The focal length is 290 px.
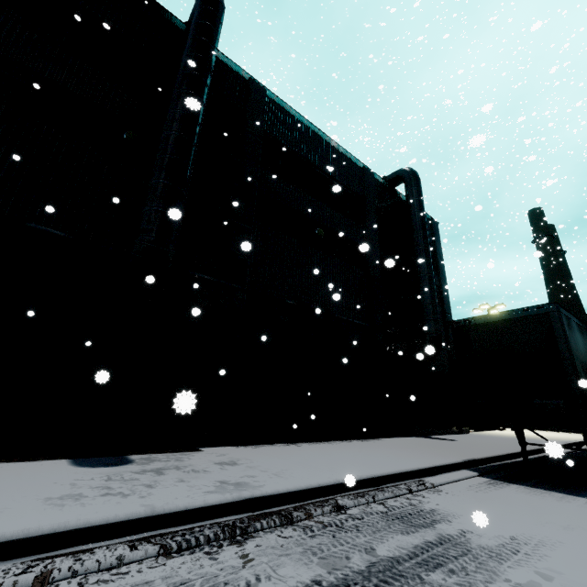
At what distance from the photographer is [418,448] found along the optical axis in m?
10.0

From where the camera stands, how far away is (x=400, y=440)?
12.1 metres

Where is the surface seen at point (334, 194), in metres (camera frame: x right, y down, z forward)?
(2.17, -5.23, 15.58)

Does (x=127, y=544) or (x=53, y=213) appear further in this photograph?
(x=53, y=213)

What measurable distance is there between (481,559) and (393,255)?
15933 millimetres

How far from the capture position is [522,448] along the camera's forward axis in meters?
9.46

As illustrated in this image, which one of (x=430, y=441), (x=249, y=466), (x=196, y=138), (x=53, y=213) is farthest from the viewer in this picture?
(x=430, y=441)

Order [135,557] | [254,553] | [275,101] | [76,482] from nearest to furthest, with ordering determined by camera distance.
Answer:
1. [135,557]
2. [254,553]
3. [76,482]
4. [275,101]

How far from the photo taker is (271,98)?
46.1 feet

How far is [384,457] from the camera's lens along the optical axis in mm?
7852

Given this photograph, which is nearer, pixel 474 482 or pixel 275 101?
pixel 474 482

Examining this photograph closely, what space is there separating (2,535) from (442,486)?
23.1 feet

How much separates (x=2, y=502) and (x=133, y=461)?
104 inches

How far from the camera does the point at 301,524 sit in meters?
3.92

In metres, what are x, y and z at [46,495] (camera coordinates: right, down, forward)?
(-3.14, 2.57, 3.73)

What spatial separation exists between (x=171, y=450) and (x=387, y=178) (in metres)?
19.5

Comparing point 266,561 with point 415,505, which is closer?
point 266,561

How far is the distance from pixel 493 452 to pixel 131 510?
10.7m

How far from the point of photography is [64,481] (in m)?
4.34

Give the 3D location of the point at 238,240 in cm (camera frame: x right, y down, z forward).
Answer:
(-196, -189, 1053)

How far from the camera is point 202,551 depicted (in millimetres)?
3055

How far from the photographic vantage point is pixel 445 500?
5.26 m

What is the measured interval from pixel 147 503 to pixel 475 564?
12.0 ft
